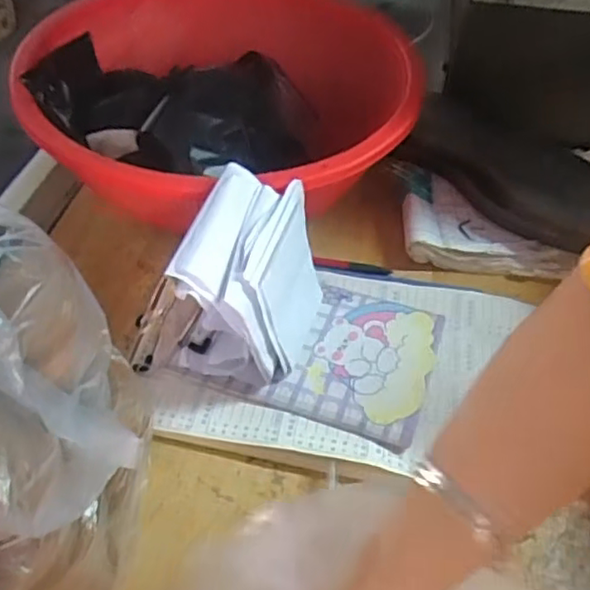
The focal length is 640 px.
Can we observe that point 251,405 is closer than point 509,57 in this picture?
Yes

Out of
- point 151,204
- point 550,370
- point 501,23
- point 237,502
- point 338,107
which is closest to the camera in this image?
point 550,370

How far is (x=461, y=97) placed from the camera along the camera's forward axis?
0.759 metres

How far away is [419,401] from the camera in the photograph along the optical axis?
537mm

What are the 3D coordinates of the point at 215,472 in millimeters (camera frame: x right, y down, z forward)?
(-62, 139, 506)

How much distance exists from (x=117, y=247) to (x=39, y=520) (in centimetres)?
38.5

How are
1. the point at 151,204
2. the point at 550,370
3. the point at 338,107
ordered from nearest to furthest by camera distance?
1. the point at 550,370
2. the point at 151,204
3. the point at 338,107

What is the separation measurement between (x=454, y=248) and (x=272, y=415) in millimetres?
264

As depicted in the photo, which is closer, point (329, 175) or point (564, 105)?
point (329, 175)

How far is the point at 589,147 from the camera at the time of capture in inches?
30.71

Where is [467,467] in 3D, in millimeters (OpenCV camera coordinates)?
(81, 81, 307)

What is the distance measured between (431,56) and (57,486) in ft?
3.576

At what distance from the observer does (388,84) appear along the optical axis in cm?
85.2

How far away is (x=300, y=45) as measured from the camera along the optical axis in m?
0.810

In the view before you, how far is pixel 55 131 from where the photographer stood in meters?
0.551

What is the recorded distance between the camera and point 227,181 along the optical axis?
1.639 feet

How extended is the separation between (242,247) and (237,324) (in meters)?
0.058

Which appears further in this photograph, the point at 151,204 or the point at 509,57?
the point at 509,57

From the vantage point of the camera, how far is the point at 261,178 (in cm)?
52.3

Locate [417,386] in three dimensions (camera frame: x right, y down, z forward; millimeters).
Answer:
(103, 77, 548)

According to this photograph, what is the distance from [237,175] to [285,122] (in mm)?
192

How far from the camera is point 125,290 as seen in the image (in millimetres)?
626

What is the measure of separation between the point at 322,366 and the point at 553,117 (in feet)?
1.473
